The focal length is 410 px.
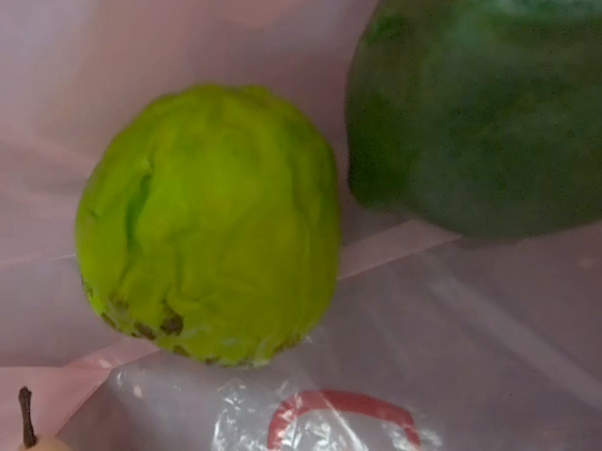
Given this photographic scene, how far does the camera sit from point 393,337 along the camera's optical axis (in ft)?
0.450

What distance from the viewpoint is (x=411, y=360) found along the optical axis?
13.5 cm

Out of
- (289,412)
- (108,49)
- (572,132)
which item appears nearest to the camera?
(572,132)

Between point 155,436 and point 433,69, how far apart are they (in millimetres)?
152

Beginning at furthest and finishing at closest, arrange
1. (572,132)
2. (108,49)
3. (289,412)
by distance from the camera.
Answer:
(108,49), (289,412), (572,132)

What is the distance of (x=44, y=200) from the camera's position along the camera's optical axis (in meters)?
0.174

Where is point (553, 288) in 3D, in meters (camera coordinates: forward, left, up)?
(0.129, -0.065, -0.017)

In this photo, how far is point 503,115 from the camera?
3.32 inches

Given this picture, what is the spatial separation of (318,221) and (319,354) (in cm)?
6.1

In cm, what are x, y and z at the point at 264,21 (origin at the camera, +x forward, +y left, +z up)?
(15.4, 1.5, 6.8)

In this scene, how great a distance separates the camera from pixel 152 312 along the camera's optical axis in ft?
0.282

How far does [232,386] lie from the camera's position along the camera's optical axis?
0.148 meters

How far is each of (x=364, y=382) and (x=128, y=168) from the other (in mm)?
98

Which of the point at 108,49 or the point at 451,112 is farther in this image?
the point at 108,49

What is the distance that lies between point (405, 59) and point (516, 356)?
86 mm

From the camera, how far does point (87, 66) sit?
17.2 cm

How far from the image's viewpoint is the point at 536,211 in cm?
9.4

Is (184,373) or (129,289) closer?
(129,289)

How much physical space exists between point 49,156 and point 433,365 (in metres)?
0.178

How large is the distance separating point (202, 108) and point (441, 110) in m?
0.048

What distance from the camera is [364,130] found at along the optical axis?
4.03 inches

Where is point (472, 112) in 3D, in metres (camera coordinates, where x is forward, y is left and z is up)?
(0.086, -0.029, 0.019)

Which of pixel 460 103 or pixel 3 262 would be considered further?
pixel 3 262
